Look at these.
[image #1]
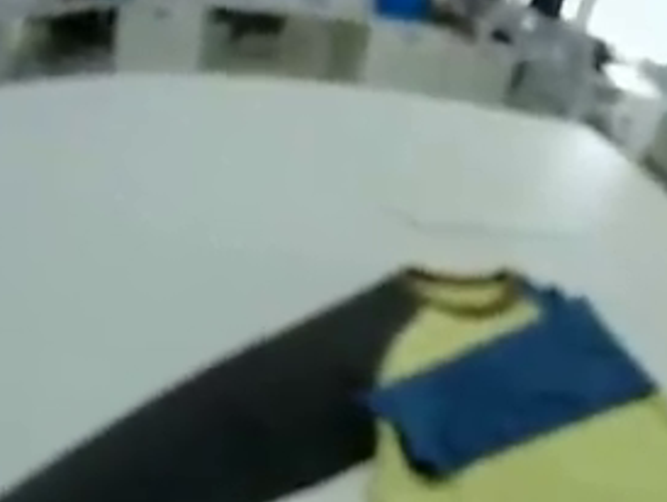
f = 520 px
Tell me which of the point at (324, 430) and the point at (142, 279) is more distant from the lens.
The point at (142, 279) is the farther one.
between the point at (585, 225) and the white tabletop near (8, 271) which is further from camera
The point at (585, 225).
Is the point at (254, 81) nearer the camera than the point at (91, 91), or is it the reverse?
Going with the point at (91, 91).
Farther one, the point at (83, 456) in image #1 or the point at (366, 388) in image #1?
It's the point at (366, 388) in image #1.
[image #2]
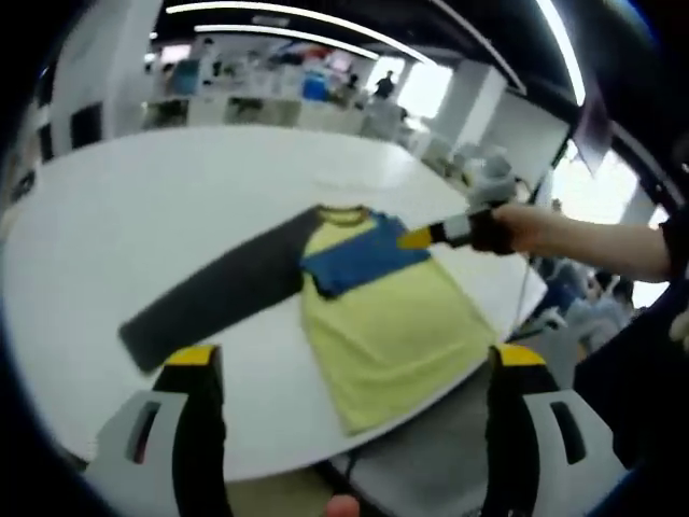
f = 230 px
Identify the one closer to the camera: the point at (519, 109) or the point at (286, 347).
The point at (286, 347), I think.
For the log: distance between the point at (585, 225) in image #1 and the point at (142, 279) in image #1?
About 65.2 centimetres.
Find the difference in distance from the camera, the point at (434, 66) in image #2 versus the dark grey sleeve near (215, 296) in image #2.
The gap is 367.6 centimetres.
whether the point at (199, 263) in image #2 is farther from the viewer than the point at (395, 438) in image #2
yes
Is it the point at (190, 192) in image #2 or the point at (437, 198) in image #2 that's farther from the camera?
Farther: the point at (437, 198) in image #2
